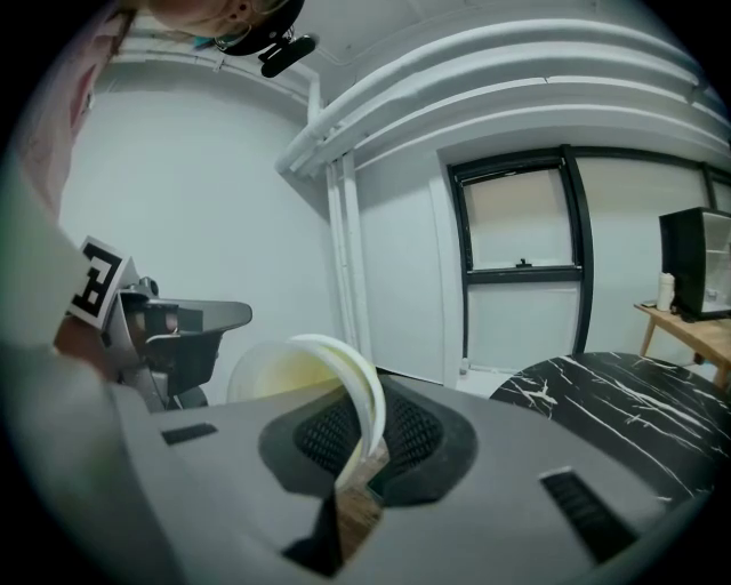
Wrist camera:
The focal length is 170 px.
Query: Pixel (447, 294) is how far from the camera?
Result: ~43.1 in
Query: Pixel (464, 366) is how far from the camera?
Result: ~47.0 in
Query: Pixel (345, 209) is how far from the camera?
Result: ~50.6 in
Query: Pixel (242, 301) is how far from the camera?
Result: ~40.7 in
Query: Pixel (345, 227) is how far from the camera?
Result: ~51.1 in
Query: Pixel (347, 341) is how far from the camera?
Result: ~55.9 in
